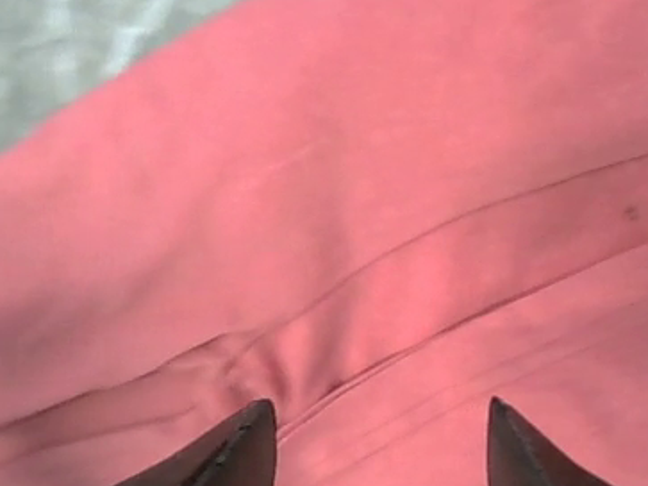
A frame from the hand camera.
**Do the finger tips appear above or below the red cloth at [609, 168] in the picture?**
Below.

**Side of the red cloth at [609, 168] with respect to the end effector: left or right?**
Right.

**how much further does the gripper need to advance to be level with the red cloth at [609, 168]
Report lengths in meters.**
0.066 meters.

